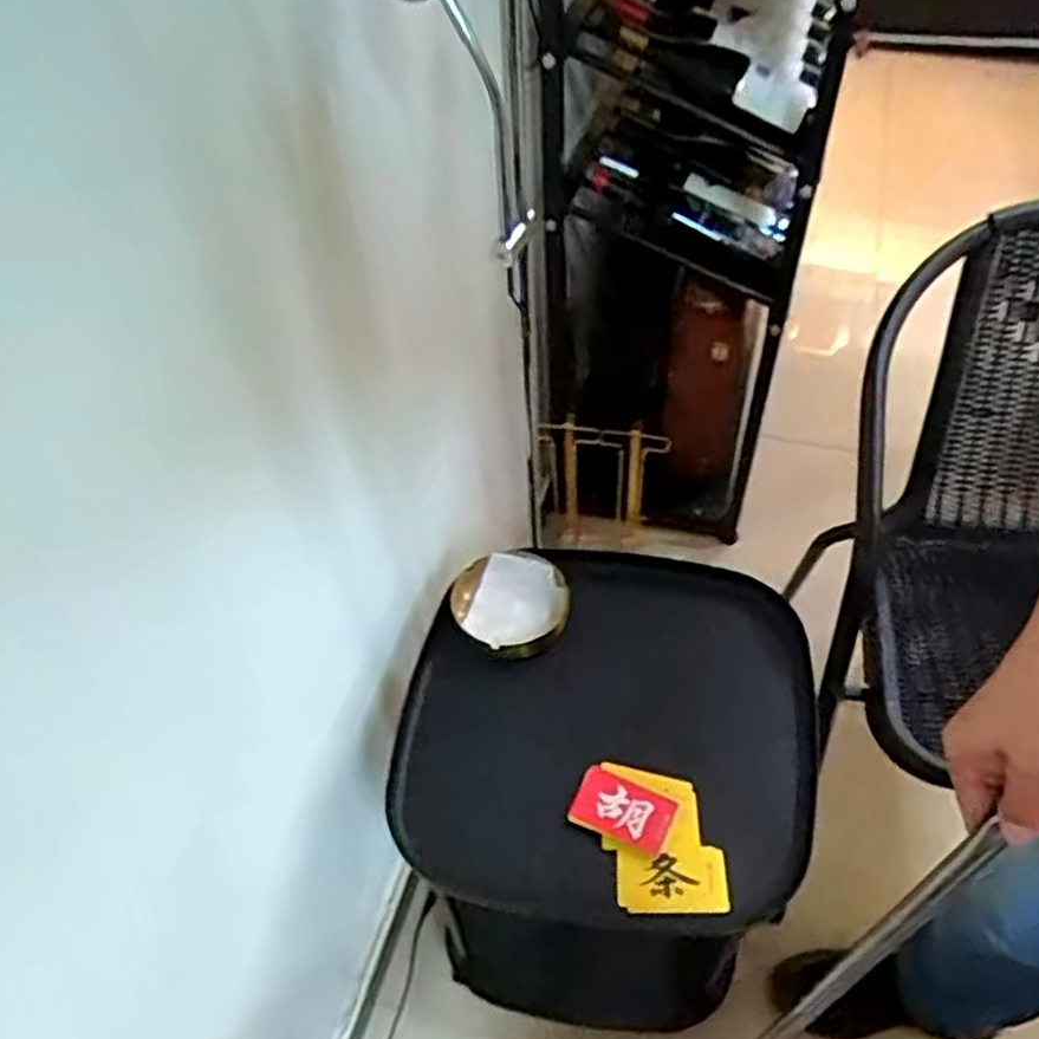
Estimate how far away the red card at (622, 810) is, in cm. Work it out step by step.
Opposite edges: (577, 788), (669, 831)
Physical size ≈ 9.1 cm
Size in the image = √((669 − 577)² + (831 − 788)²) = 102 px
Focal length ≈ 850 px
Distance = focal length × physical size ÷ size in the image = 850 × 9.1 ÷ 102 = 75.8 cm
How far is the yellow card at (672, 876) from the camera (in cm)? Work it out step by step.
Opposite edges: (615, 883), (727, 880)
Physical size ≈ 9.6 cm
Size in the image = √((727 − 615)² + (883 − 880)²) = 112 px
Distance = focal length × physical size ÷ size in the image = 850 × 9.6 ÷ 112 = 72.9 cm
